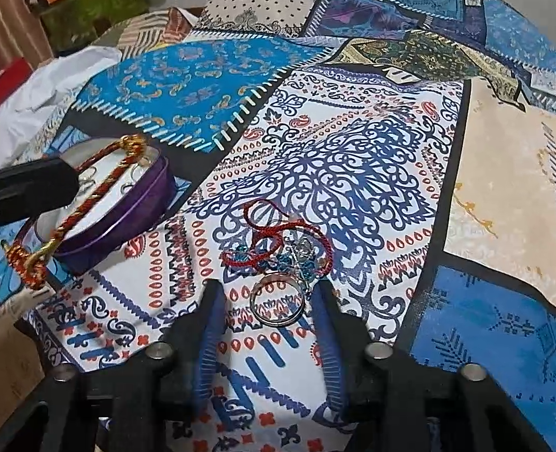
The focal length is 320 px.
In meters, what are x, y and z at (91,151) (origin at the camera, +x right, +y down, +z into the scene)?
(-0.144, -0.057, 0.213)

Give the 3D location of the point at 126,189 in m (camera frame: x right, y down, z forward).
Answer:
(-0.099, -0.023, 0.193)

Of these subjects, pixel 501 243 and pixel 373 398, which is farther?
pixel 501 243

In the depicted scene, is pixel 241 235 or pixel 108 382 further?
pixel 241 235

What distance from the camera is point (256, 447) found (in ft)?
0.265

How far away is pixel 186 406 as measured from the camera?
0.066 m

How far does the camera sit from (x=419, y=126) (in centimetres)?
17.8

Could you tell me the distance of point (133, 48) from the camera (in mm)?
811

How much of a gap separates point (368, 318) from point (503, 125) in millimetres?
209

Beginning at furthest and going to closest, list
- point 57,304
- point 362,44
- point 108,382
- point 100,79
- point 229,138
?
point 362,44 > point 100,79 > point 229,138 > point 57,304 > point 108,382

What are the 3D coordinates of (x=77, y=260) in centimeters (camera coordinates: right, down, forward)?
(-12.1, 2.2, 16.7)

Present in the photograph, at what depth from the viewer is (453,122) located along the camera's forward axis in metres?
0.187

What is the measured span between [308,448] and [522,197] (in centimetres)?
18.6

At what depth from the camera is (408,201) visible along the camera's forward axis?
15.2 cm

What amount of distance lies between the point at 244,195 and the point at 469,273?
0.376 ft

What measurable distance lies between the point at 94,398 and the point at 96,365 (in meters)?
0.046

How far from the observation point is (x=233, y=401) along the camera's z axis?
95mm

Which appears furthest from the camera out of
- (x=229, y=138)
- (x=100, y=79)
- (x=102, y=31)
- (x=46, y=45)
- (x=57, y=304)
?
(x=46, y=45)

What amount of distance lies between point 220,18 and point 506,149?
537 millimetres

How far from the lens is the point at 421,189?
0.157 metres

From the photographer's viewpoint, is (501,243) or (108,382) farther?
(501,243)

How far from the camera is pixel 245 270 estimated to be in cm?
13.8

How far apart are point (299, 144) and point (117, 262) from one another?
0.489 feet
